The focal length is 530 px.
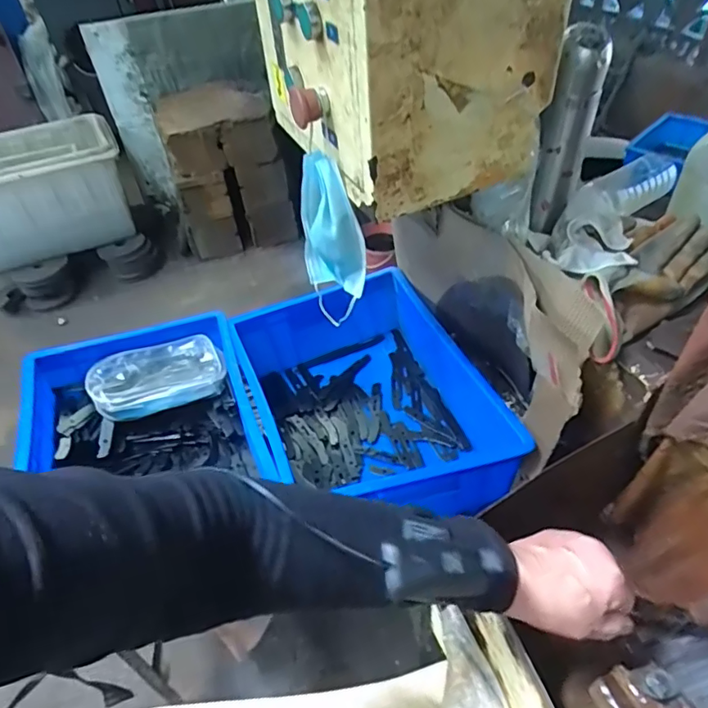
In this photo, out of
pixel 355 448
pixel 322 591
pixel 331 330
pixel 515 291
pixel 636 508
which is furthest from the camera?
pixel 331 330

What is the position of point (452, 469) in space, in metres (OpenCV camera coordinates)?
(0.115, 0.135, 0.618)

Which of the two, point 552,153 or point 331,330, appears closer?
point 552,153

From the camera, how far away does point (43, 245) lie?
203.5 centimetres

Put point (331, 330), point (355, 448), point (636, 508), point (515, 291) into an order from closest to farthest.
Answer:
1. point (636, 508)
2. point (515, 291)
3. point (355, 448)
4. point (331, 330)

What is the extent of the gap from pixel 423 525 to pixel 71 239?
2101 mm

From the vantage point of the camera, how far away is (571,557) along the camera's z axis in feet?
1.29

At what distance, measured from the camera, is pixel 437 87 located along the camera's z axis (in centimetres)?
46.8

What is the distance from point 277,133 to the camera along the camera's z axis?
2036 mm

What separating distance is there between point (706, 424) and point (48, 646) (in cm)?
49.6

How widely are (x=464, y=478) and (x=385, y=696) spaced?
245mm

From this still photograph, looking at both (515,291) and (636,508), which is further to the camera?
(515,291)

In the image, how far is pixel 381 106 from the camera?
0.46 m

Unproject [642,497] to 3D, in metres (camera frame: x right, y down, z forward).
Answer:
(0.308, 0.153, 0.559)

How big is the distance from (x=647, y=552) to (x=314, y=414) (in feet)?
1.60

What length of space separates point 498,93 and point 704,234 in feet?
0.94

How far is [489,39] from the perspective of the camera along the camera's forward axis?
463mm

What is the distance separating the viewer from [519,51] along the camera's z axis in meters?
0.48

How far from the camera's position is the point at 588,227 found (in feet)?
2.06

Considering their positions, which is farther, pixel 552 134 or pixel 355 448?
pixel 355 448

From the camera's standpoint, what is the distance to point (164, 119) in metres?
2.03

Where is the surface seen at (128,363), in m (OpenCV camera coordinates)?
(-0.353, 0.015, 0.842)

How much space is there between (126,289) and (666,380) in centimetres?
199.3
